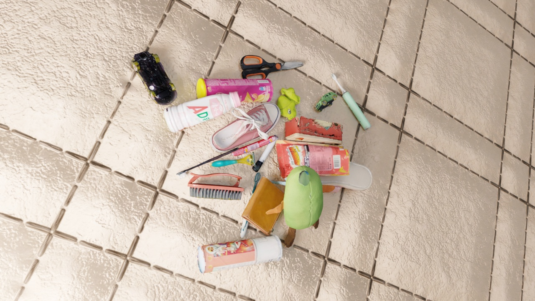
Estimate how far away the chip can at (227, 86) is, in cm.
109.2
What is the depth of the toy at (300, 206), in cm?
106.2
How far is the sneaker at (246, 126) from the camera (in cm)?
107.8
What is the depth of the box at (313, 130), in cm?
116.5
